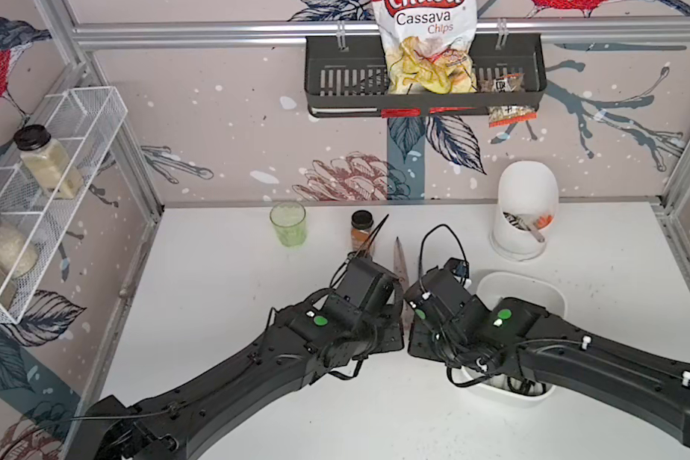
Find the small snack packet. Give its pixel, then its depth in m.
(496, 115), 0.910 m
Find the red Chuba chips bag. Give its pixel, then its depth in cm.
(425, 0), 82.6 cm
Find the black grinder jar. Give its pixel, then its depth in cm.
(3, 242), 68.1 cm
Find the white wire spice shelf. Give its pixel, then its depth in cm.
(57, 150), 75.9 cm
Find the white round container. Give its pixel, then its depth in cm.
(529, 188), 107.4 cm
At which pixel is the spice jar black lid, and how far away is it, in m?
(41, 153), 0.742 m
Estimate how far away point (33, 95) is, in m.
0.899
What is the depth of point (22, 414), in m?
0.847
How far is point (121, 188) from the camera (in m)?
1.167
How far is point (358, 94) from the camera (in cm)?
107.2
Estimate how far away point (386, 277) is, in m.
0.659
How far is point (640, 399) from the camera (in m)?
0.492
